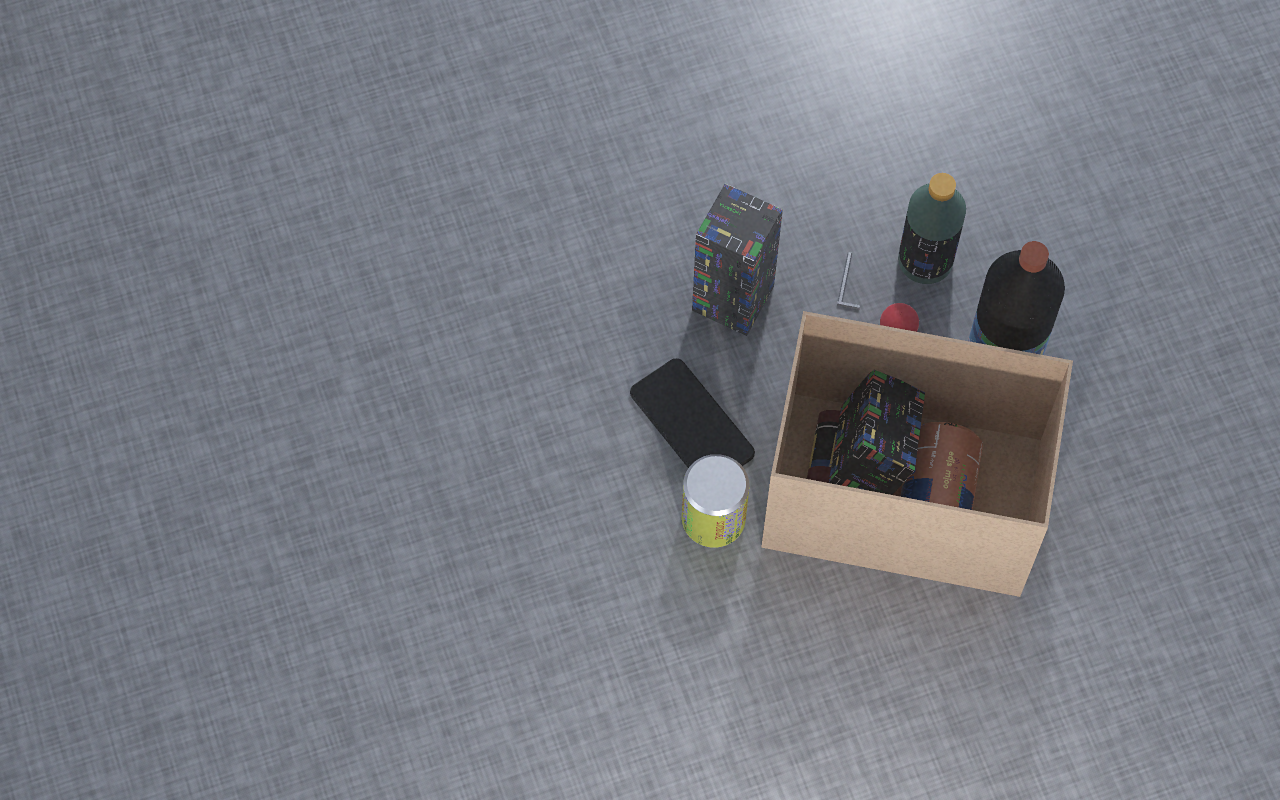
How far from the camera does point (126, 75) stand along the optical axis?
10.941ft

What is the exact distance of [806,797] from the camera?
2.970 meters

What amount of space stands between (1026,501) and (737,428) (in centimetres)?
34.5

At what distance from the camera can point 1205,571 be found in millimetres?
3079

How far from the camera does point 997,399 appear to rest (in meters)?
3.063

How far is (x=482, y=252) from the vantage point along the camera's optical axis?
323.9 cm

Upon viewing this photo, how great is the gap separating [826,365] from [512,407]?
1.233 ft

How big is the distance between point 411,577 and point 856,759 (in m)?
0.546

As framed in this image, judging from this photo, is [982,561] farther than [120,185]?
No

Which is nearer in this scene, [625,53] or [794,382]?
[794,382]

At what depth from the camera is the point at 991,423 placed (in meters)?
3.126

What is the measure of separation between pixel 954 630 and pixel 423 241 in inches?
31.13

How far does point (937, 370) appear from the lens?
3.026m

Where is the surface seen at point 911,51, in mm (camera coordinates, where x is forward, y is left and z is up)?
(3354, -339, 435)

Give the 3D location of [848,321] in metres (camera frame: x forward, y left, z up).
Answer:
(2.961, -0.230, 0.086)

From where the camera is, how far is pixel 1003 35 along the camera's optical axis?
11.036 feet

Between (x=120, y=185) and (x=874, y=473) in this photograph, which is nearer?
(x=874, y=473)
